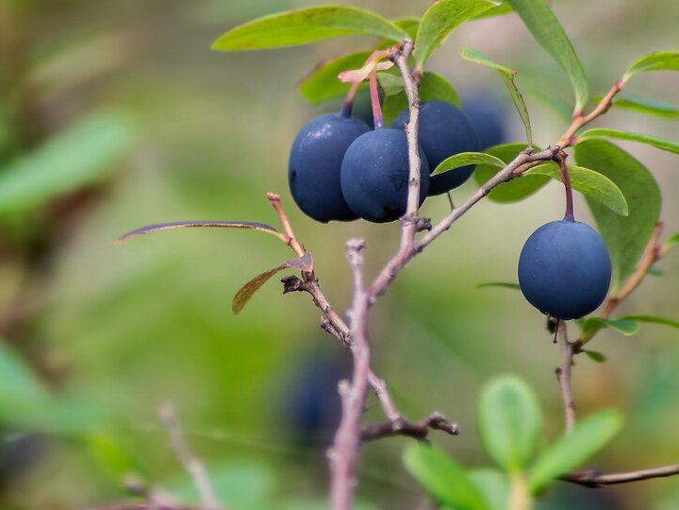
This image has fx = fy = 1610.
[request] In this picture, how far from the camera is the twig @ [566, 378], in m?
[reply] approximately 0.146 m
[request] How far off is the branch @ [409, 428] from the blueberry @ [322, 166], in m?
[reply] approximately 0.028 m
[request] How distant is the leaf with brown spot @ [265, 278] from the surface at [510, 403], in m?
[reply] approximately 0.025 m
[request] From the camera, how far is the blueberry @ [322, 166], in m?
[reply] approximately 0.148 m
[request] Give me the range from the camera to the branch @ [409, 428]. (in m)
[reply] approximately 0.132 m
[request] Guess how far the leaf with brown spot @ [265, 278] is from the lens. (in m)
[reply] approximately 0.144 m
[request] The surface at [388, 64] — depth, in m?
[reply] approximately 0.145 m
[request] What distance separates the twig @ [566, 378] from the surface at [642, 203], in m?
[reply] approximately 0.019 m
